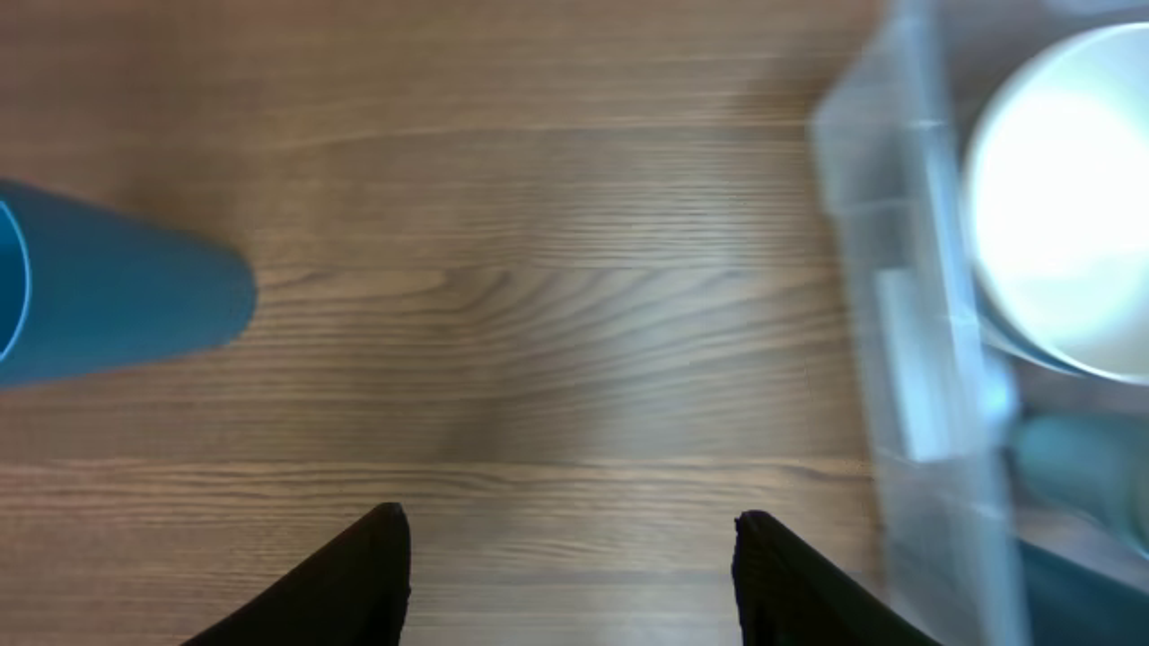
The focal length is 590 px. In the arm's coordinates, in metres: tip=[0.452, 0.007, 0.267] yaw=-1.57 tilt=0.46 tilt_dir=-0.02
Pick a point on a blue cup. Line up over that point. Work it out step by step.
Blue cup: at (126, 295)
Where the gripper would land: (569, 378)
Gap right in the image ≈ -0.195 m
Gap up in the image ≈ 0.044 m
Image right, in the arm's axes = (cos(yaw), sin(yaw)) = (cos(-1.57), sin(-1.57)) = (0.001, -1.000)
Image up, in the arm's axes = (-sin(yaw), cos(yaw)) = (1.000, 0.001)
Move = gap right × image right + gap up × image up = -0.195 × (0.001, -1.000) + 0.044 × (1.000, 0.001) = (0.044, 0.195) m
Goal = tip + move = (0.452, 0.007) + (0.044, 0.195) = (0.496, 0.202) m
Distance to move = √(0.044² + 0.195²) = 0.200 m
Already lined up (within 0.02 m)? 0.200 ≥ 0.02, so no
